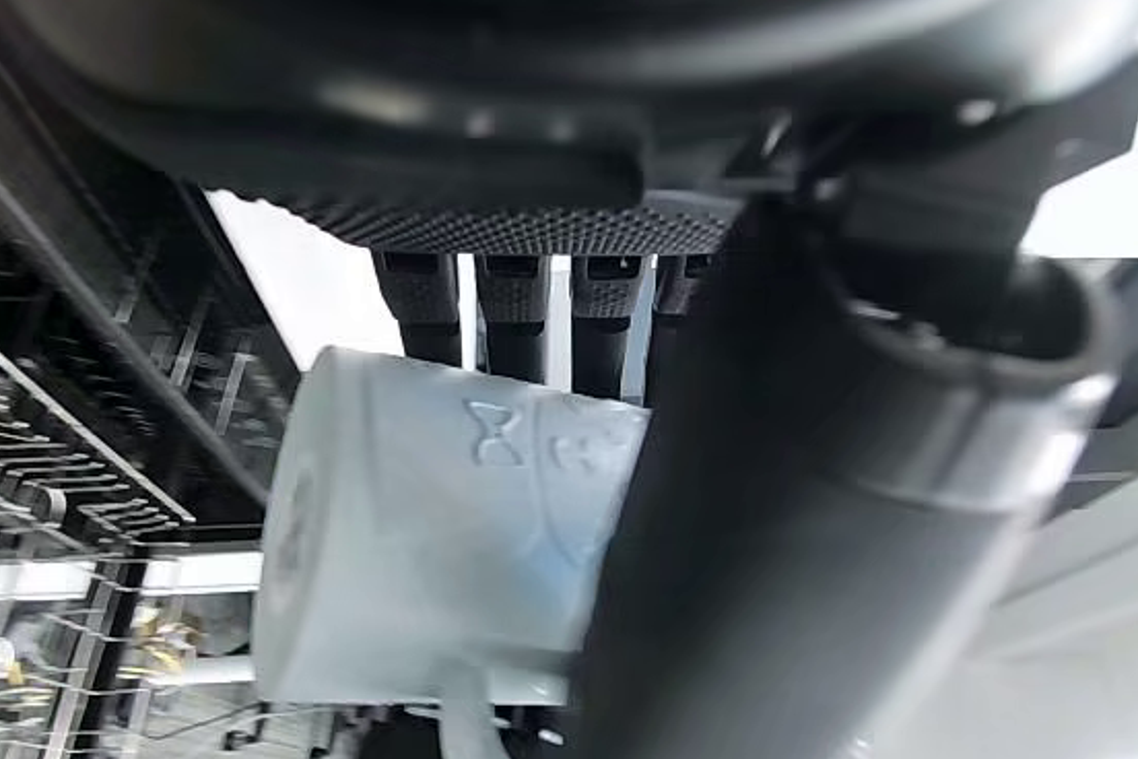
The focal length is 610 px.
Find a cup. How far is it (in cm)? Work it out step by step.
Location: (438, 549)
Edges: (408, 702), (476, 373)
Size in the image = √((476 − 408)² + (702 − 373)²) = 336 px
True size ≈ 5.8 cm
Depth = focal length × true size ÷ size in the image = 610 × 5.8 ÷ 336 = 10.5 cm
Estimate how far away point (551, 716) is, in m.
0.112
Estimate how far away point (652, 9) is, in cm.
4.1
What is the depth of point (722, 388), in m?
0.051
